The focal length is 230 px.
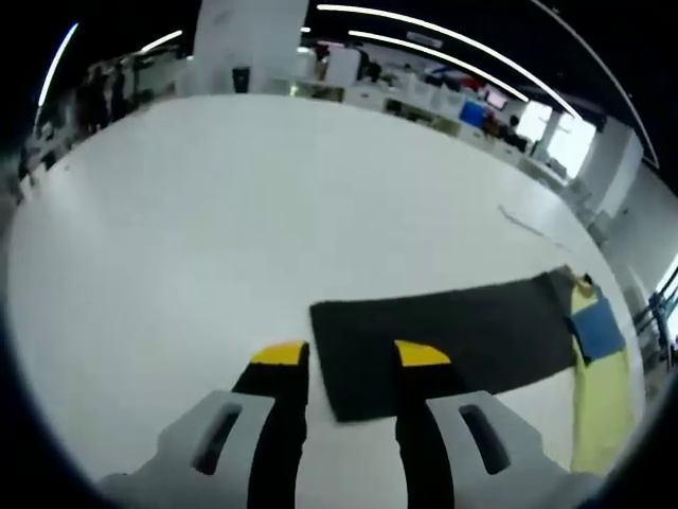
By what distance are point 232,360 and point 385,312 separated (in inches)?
4.52

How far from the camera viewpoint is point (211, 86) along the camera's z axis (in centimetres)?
111.9

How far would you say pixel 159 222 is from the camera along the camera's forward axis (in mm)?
179

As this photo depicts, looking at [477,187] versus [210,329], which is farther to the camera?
[477,187]

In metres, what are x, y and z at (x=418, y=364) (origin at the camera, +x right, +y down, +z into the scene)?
(0.029, 0.047, 0.079)

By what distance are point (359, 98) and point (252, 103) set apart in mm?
1523

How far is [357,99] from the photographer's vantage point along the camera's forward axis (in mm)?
1787

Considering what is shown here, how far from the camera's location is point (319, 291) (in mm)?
168

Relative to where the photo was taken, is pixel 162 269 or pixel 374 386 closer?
pixel 374 386

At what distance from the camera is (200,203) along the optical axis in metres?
0.213

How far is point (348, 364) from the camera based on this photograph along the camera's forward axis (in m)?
0.131

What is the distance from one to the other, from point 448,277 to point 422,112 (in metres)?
4.013

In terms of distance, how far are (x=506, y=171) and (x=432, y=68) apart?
19.734 ft

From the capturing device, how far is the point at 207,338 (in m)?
0.120

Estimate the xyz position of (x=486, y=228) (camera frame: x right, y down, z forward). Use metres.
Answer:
(0.211, -0.030, 0.295)

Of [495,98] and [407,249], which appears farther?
[495,98]

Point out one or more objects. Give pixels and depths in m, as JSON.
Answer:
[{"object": "dark grey sleeve", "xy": [456, 334], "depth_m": 0.159}]

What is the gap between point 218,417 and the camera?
46 mm
